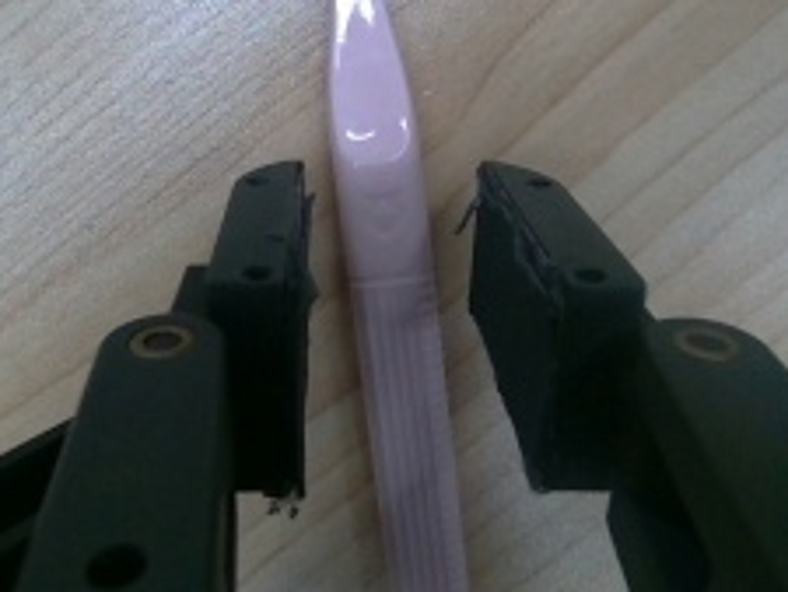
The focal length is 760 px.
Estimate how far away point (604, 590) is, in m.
0.129
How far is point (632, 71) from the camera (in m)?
0.113
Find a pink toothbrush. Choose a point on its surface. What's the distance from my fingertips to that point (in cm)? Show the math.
Where the fingertips would meet: pixel (411, 252), depth ≈ 11.2 cm
Pink toothbrush: pixel (376, 138), depth ≈ 10.9 cm
Forward = object depth - fingertip depth = 10.9 - 11.2 = -0.3 cm
Right of the fingertips ≈ -0.5 cm
Down from the fingertips ≈ -1.6 cm
Total distance = sqrt(forward^2 + right^2 + down^2) = sqrt((-0.3)^2 + (-0.5)^2 + (-1.6)^2) = 1.7 cm
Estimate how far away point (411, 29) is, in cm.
11.1
